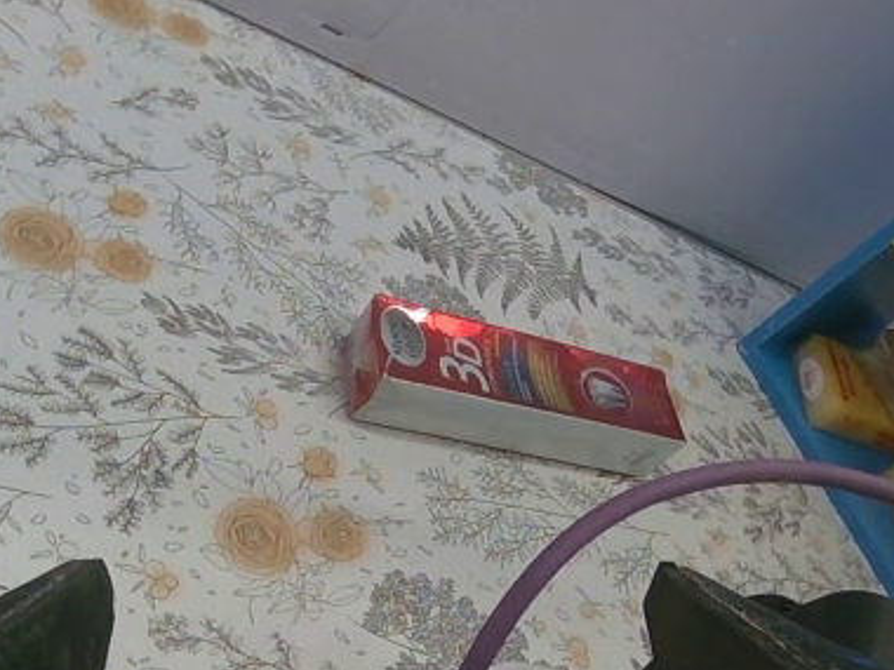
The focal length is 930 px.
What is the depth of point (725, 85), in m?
0.661
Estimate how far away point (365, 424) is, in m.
0.487
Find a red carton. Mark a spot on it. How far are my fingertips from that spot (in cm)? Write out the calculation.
Where the fingertips would meet: pixel (380, 588), depth ≈ 14.9 cm
Red carton: pixel (516, 386), depth ≈ 49.9 cm
Forward = object depth − fingertip depth = 49.9 − 14.9 = 35.0 cm
Right of the fingertips ≈ 7.0 cm
Down from the fingertips ≈ -6.6 cm
Straight-line distance = √(forward² + right² + down²) = √(35.0² + 7.0² + (-6.6)²) = 36.3 cm
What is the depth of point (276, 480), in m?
0.445
